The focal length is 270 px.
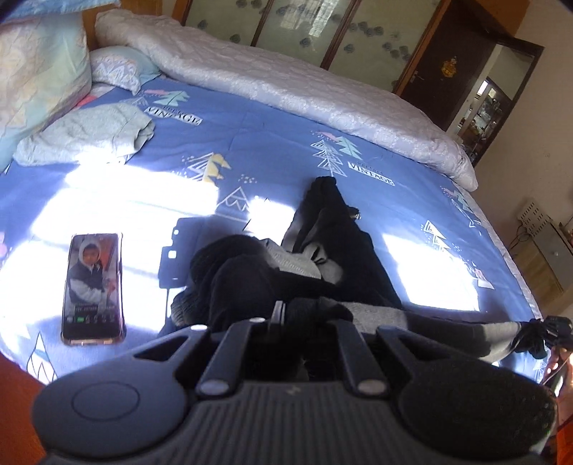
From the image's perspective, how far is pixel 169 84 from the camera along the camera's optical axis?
73.4cm

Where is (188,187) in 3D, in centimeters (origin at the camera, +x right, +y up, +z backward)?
(-17.8, 10.0, -42.2)

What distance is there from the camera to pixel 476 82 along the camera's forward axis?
6.797 feet

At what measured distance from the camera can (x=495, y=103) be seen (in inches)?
128.30

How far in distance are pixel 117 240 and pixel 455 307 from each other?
60.1 cm

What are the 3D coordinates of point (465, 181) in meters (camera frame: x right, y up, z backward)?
(0.838, 0.315, -1.078)

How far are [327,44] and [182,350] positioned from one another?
2396mm

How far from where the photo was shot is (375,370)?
65mm

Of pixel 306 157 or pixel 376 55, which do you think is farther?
pixel 376 55

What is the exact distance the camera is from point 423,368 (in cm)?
6.3

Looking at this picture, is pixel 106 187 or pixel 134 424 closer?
pixel 134 424

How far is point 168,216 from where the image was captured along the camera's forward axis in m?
0.364

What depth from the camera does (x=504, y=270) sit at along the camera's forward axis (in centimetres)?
69.2

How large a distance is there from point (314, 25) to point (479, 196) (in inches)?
80.38

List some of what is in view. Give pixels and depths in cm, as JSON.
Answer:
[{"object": "blue patterned bedspread", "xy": [251, 143], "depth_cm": 60.3}, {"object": "light folded garment", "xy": [86, 134], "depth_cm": 37.5}, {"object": "rolled white quilt", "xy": [304, 93], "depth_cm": 90.2}, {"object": "lit screen", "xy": [94, 288], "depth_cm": 23.8}]

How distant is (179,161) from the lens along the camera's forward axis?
46.3 cm

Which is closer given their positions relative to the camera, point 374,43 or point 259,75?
point 259,75

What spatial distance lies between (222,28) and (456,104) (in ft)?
8.341
